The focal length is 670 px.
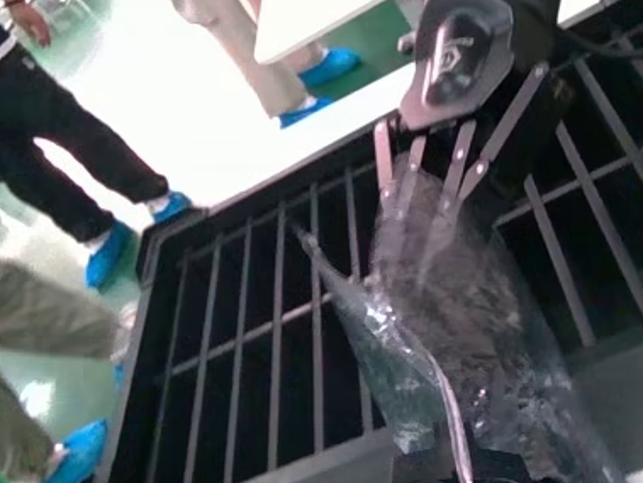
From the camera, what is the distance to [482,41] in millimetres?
309

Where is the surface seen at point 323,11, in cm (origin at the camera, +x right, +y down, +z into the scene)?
(0.3, -43.3, 123.4)

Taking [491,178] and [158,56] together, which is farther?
[158,56]

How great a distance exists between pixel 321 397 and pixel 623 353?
0.222 meters

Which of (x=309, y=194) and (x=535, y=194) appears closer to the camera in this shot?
(x=535, y=194)

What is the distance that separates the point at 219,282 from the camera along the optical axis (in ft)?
2.173

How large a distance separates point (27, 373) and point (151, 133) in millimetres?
1339

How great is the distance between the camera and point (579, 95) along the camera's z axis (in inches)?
21.47

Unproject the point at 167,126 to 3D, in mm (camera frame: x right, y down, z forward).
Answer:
(-757, -575, 3383)

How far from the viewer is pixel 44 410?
2.395 meters

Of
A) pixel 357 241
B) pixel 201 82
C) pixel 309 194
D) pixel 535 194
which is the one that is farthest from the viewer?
pixel 201 82

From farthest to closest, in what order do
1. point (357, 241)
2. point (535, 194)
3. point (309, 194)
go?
point (309, 194) → point (357, 241) → point (535, 194)

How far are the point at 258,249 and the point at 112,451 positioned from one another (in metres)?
0.217

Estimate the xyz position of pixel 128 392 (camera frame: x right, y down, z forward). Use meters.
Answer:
(-0.160, 0.126, 0.592)

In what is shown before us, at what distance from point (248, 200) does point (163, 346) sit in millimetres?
162

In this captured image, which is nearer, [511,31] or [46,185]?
[511,31]

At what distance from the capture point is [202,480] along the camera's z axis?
528mm

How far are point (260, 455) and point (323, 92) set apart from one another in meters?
2.163

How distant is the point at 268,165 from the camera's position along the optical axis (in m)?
0.945

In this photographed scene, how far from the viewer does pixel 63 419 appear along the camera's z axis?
7.545 ft

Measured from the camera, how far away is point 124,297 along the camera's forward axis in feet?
8.342

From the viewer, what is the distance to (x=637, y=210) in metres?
0.463

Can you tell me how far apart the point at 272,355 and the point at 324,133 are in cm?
43.2
